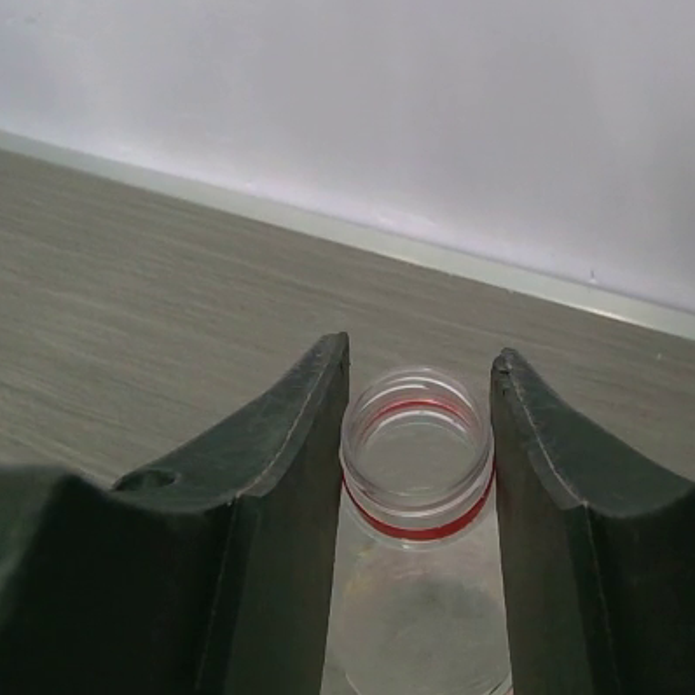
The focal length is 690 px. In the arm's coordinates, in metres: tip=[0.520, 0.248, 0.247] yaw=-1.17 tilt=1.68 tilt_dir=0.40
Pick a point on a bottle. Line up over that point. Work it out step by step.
Bottle: at (423, 409)
Going straight down, the gripper lands at: (442, 676)
Offset right in the picture ≈ 0.001 m
Offset up in the picture ≈ -0.015 m, after correcting for the viewing angle (in raw pixels, the point is above the landing spot)
Picture right, in the arm's axes = (cos(yaw), sin(yaw)) = (cos(-1.17), sin(-1.17)) = (0.390, -0.921)
Picture up, in the arm's axes = (-sin(yaw), cos(yaw)) = (0.921, 0.390)
Move = offset right · picture right + offset up · picture up = 0.001 · (0.390, -0.921) + (-0.015) · (0.921, 0.390) = (-0.013, -0.007) m
Goal = tip + move = (0.520, 0.248) + (-0.013, -0.007) = (0.507, 0.241) m
Length of the move = √((-0.013)² + (-0.007)²) = 0.015 m
Lined up before the move (within 0.02 m)? 0.015 < 0.02, so yes
